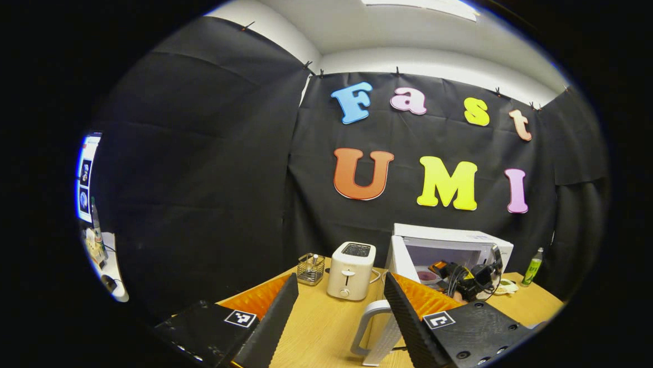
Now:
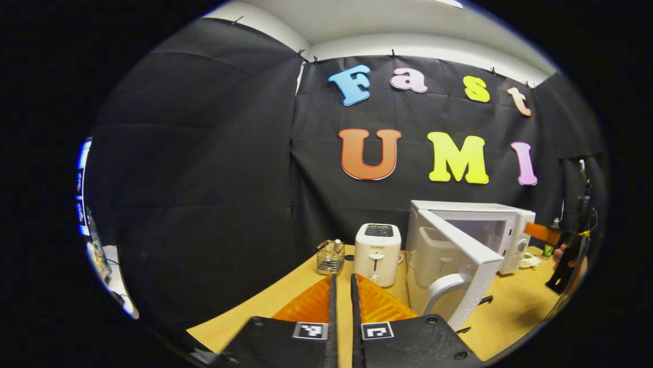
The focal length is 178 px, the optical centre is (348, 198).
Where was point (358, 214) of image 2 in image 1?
[344, 231]
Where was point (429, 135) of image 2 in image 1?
[422, 159]
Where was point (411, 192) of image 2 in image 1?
[398, 215]
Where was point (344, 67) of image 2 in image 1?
[348, 84]
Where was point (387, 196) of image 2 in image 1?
[374, 217]
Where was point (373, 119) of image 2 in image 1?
[369, 140]
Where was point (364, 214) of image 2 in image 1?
[350, 231]
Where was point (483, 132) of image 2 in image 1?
[477, 157]
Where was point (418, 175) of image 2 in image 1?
[406, 198]
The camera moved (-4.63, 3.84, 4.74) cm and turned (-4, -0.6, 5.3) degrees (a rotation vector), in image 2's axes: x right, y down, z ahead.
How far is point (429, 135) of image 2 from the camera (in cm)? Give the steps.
In image 1: (422, 159)
Lens distortion: too large to triangulate
Depth by eye: about 83.2 cm
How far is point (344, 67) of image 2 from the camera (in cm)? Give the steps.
In image 1: (348, 84)
Lens distortion: too large to triangulate
Depth by eye: about 89.8 cm
